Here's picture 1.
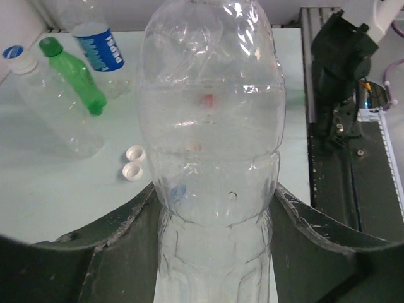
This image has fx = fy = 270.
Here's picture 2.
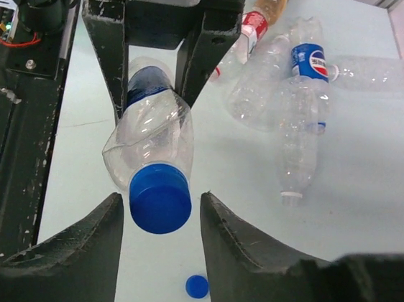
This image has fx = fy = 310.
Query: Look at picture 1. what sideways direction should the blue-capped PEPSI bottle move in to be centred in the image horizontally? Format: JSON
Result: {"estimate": "right"}
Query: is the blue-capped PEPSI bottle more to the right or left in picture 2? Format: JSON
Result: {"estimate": "right"}
